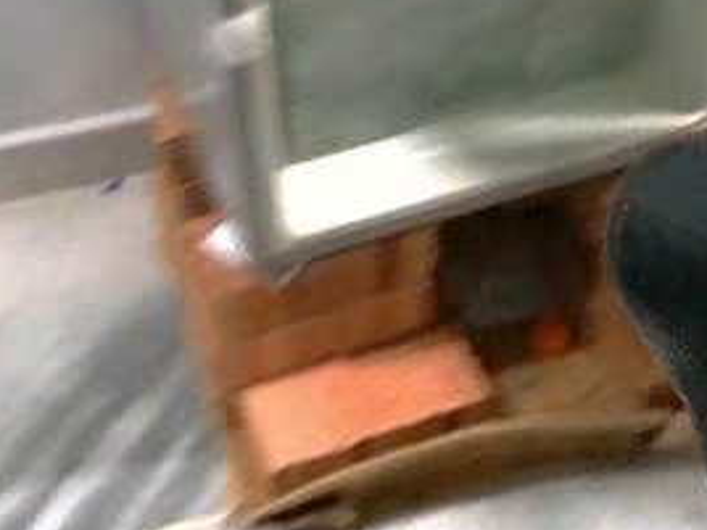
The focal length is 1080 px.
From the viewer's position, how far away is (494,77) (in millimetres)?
936

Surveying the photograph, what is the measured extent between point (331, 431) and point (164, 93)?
1.254ft

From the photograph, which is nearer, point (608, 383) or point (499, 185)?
point (499, 185)

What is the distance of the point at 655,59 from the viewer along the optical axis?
3.167 ft

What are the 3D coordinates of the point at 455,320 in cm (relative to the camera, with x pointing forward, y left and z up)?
(103.4, -9.1, -5.1)

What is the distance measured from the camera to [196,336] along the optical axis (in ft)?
3.367

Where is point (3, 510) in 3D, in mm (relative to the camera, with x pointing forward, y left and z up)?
(944, 314, -219)

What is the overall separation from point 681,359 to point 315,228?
0.763 m

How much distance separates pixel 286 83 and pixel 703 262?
0.779m

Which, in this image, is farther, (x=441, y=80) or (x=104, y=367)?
(x=104, y=367)

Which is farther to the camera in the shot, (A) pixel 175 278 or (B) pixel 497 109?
(A) pixel 175 278

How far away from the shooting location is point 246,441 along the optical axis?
3.104 feet

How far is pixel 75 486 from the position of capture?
3.156 ft

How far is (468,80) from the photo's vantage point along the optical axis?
3.037ft

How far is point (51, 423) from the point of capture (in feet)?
3.307

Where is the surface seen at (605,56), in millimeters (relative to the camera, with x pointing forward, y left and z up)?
(975, -225, 189)

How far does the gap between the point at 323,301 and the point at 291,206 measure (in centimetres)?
11.0

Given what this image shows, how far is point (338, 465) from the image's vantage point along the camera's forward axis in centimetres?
92.1

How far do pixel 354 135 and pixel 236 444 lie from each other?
297 millimetres

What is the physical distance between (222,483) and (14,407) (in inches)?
8.85

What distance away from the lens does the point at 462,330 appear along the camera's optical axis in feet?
3.494
